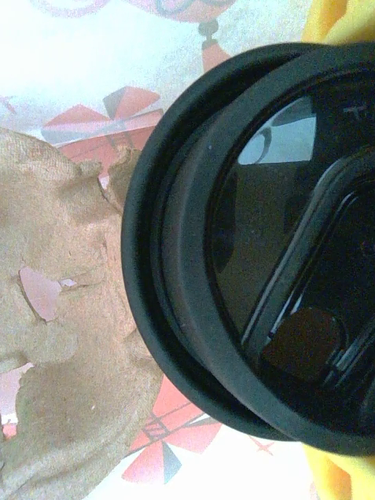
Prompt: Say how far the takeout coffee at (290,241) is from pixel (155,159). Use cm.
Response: 3.4

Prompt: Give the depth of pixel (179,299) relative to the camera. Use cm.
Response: 6.1

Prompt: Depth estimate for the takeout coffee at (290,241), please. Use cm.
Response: 6.4

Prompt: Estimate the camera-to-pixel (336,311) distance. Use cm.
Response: 6.7

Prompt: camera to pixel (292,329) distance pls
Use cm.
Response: 6.5

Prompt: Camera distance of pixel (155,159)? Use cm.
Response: 6.8

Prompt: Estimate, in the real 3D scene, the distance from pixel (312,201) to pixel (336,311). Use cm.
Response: 2.4

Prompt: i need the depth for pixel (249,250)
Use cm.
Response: 6.4

